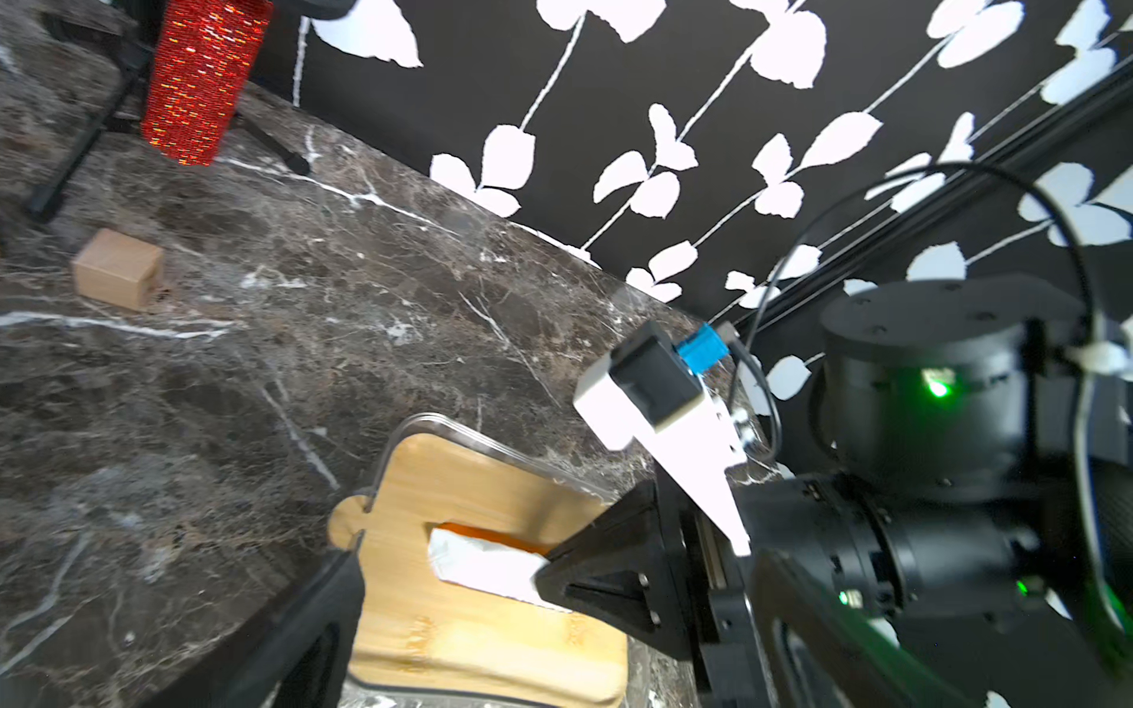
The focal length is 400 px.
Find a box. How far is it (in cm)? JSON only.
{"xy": [115, 269], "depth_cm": 23.4}
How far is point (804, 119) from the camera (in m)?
0.56
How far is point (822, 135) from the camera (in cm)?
58.8
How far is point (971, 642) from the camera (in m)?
0.57
